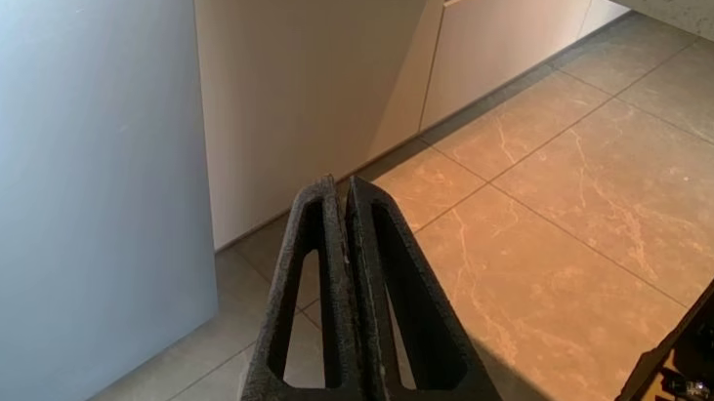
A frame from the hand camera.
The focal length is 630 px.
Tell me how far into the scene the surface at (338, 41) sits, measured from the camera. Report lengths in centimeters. Looks like 111.9 cm.
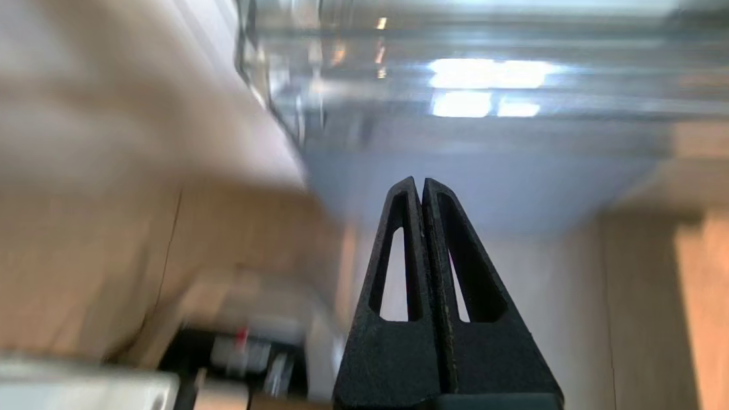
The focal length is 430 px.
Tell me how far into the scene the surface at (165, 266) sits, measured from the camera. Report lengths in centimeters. Looks like 125.0 cm.
